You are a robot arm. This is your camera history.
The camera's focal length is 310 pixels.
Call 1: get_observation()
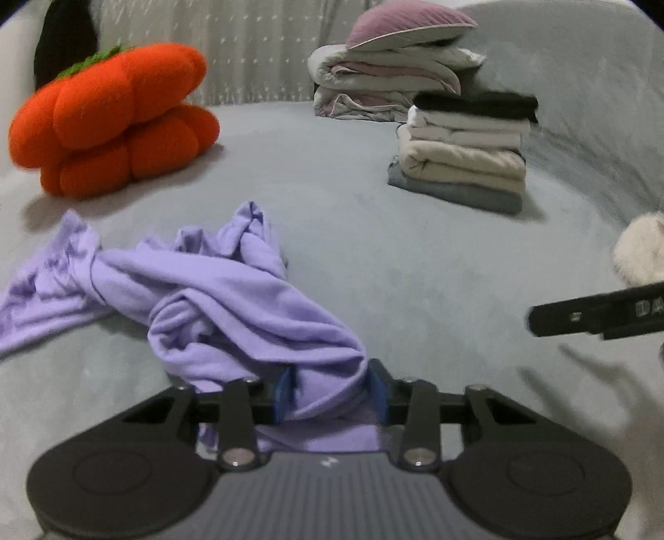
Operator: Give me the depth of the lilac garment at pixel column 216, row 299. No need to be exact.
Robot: ~6 in
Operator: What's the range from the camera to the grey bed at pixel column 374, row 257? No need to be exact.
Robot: ~11 in
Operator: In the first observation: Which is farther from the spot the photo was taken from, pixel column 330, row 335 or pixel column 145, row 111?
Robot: pixel column 145, row 111
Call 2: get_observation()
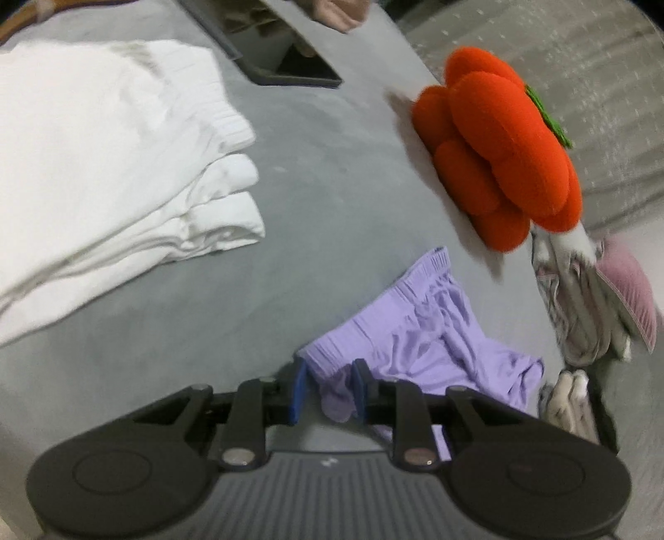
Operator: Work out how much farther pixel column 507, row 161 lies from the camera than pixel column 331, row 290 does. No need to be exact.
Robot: ~6 in
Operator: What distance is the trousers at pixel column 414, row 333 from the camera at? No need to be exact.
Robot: ~9 in
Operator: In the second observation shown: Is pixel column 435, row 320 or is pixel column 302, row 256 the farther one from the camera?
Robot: pixel column 435, row 320
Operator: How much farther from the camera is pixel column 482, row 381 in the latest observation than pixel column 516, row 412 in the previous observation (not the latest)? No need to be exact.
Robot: 8 in
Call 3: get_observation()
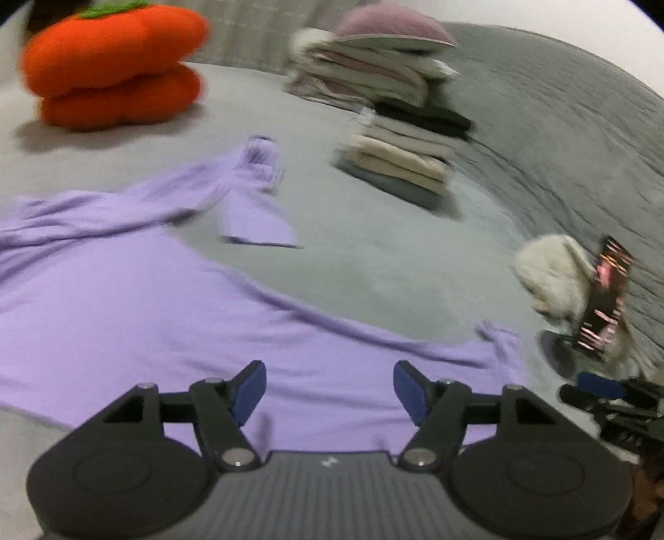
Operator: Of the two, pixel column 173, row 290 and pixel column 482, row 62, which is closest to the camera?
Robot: pixel column 173, row 290
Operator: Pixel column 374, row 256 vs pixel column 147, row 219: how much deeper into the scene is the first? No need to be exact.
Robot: ~4 in
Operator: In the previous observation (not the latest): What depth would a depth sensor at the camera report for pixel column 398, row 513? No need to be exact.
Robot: ~2 in
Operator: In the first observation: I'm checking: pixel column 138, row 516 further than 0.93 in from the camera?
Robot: yes
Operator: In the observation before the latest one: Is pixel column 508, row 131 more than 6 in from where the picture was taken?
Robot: yes
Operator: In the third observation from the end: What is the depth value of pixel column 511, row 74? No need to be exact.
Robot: ~27 in
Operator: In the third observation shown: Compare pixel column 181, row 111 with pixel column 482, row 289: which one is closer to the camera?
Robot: pixel column 482, row 289
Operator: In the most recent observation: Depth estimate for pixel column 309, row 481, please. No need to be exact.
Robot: ~2 in
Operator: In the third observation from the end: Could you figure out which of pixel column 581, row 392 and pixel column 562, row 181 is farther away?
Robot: pixel column 562, row 181
